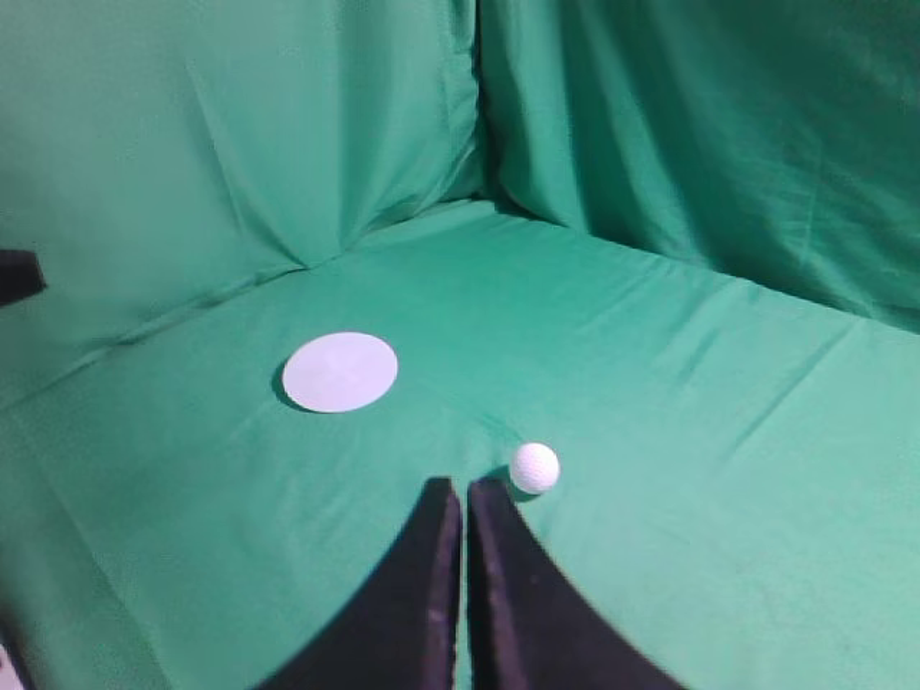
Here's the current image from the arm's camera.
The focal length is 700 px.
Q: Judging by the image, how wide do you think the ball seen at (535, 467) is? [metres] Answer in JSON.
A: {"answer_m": 0.04}
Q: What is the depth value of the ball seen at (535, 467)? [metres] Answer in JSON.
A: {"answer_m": 0.55}
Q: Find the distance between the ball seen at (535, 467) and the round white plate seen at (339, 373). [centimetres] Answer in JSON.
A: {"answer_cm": 28}
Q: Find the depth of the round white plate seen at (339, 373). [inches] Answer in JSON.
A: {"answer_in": 29}
